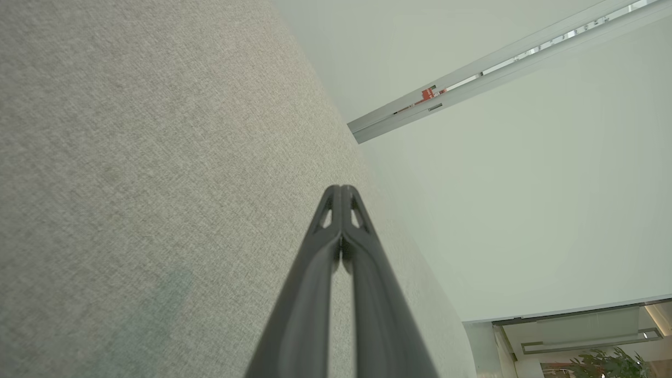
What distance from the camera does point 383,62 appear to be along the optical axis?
0.65 m

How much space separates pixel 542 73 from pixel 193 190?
29.56 inches

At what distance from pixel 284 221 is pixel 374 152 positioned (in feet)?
1.99

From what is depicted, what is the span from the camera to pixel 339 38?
633mm

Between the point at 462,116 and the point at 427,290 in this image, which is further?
the point at 462,116

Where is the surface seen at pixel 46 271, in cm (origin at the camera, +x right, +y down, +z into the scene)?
(-11.6, 3.4, 10.1)

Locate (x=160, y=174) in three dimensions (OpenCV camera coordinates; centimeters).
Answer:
(-9.9, -0.9, 14.8)

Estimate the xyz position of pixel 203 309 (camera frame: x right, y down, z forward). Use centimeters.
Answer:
(-7.3, 6.7, 14.9)

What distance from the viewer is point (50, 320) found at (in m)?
0.10

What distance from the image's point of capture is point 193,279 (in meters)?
0.15

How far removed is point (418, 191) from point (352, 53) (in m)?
0.45

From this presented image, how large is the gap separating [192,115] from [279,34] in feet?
0.70

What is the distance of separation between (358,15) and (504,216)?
27.92 inches

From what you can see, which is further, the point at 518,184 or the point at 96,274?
the point at 518,184

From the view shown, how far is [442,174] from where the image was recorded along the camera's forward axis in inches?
30.81

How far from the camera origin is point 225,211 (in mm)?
176

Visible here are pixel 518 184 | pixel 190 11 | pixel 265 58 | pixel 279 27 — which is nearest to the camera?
pixel 190 11

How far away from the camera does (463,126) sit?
694 mm

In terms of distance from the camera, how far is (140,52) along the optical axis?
0.16 metres

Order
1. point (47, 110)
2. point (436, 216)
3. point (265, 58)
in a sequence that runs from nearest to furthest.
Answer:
point (47, 110) < point (265, 58) < point (436, 216)

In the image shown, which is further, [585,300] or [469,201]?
[585,300]

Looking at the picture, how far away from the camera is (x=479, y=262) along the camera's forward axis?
0.95 meters

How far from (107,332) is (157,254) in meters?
0.04
